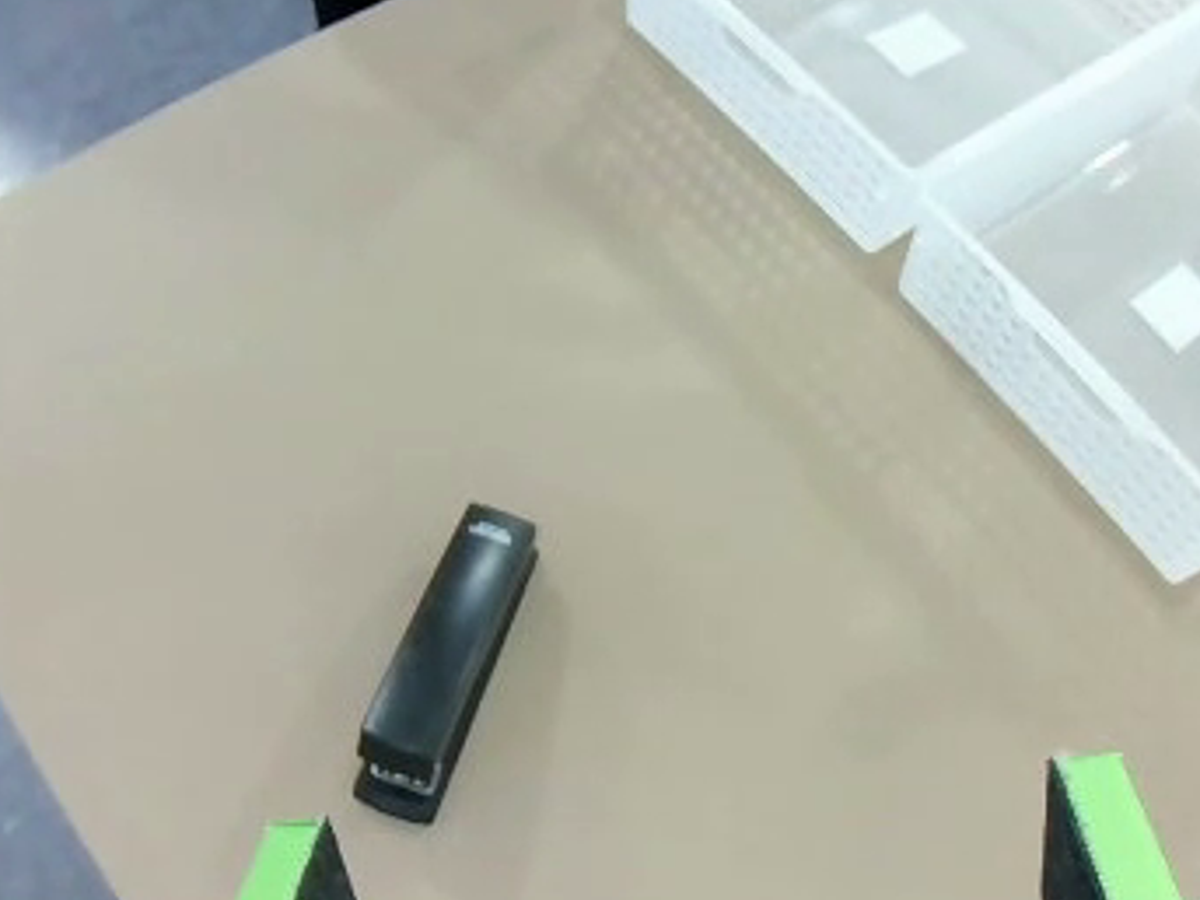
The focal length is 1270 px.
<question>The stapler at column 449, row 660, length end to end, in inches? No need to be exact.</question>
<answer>Around 5 inches, longest side.</answer>
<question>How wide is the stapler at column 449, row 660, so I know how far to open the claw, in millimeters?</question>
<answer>Around 34 millimeters across.</answer>
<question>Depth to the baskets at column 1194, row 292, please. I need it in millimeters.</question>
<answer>611 millimeters or so.</answer>
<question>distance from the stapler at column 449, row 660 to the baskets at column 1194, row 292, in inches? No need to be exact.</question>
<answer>I'd say 17 inches.</answer>
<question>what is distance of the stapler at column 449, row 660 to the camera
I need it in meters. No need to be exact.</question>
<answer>Somewhere near 0.44 meters.</answer>
